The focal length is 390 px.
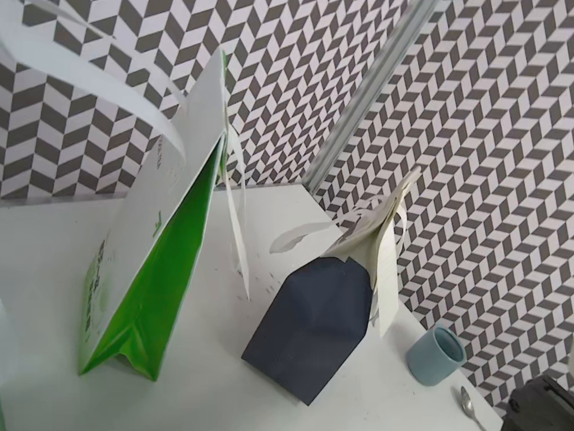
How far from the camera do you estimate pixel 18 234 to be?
0.448 metres

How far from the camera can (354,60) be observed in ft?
2.322

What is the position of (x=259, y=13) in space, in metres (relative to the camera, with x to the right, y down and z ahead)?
(-0.027, -0.229, 0.520)

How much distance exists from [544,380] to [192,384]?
1.124 ft

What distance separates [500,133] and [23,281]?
69.1cm

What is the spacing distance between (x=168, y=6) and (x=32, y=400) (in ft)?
1.220

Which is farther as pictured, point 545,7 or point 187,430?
point 545,7

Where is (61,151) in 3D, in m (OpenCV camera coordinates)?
(-0.245, -0.062, 0.487)

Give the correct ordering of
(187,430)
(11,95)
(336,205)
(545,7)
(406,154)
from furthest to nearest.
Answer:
(336,205), (406,154), (545,7), (11,95), (187,430)

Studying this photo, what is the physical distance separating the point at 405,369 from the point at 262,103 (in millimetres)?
460

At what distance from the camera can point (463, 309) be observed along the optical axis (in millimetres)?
714

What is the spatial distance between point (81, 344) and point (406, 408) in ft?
1.415

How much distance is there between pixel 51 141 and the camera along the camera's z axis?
18.65 inches

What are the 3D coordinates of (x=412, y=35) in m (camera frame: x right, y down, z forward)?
(0.232, -0.301, 0.711)

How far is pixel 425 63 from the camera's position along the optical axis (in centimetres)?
71.0

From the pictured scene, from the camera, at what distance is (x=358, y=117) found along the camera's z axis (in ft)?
2.622

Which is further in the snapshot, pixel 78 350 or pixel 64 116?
pixel 64 116

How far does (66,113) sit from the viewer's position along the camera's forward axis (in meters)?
0.462

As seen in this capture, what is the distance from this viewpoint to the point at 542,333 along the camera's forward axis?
62.5 cm

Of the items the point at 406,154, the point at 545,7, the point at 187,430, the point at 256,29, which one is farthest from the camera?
the point at 406,154

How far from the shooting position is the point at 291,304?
0.402 m

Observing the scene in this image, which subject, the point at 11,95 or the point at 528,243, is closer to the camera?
the point at 11,95

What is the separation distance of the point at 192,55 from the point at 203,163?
0.293 meters
